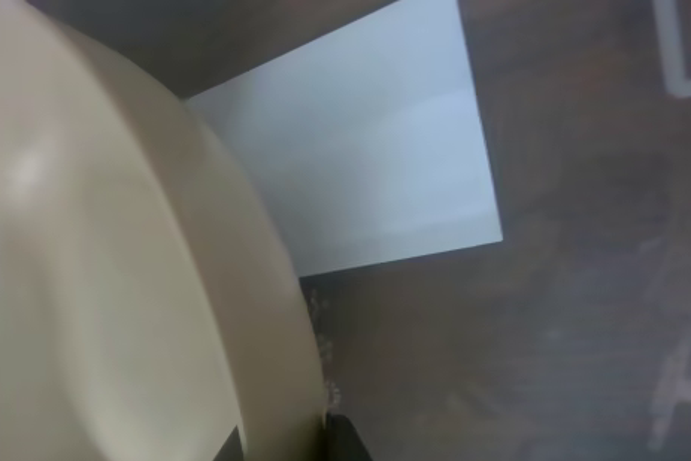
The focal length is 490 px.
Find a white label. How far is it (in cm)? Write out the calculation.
Location: (360, 164)
Opposite edges: (320, 37), (365, 264)
Span in pixels = √((365 - 320)² + (264 - 37)²) = 231 px
True span ≈ 7.4 cm
Depth = focal length · true span / span in pixels = 490 · 7.4 / 231 = 15.7 cm
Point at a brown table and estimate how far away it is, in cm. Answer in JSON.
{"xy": [554, 446], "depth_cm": 13.4}
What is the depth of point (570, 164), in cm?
12.4
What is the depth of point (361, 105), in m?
0.150
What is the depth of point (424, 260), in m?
0.146
